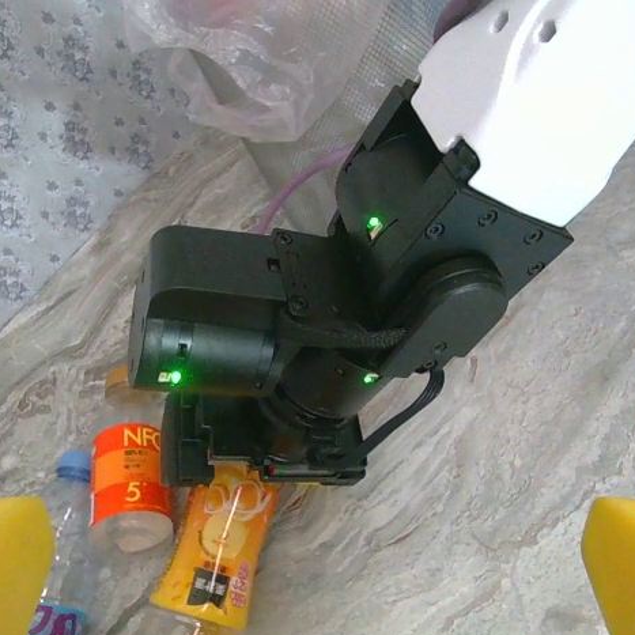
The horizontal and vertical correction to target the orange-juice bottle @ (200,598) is 2.6 in left and 8.2 in down.
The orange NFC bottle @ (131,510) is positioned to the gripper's left.
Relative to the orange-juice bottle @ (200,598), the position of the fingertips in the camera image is higher.
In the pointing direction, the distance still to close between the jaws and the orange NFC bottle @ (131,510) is 8.0 in.
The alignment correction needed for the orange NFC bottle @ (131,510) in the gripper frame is 4.9 in left and 7.8 in down.
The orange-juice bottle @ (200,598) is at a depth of 12.3 in.
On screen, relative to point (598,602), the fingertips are higher.
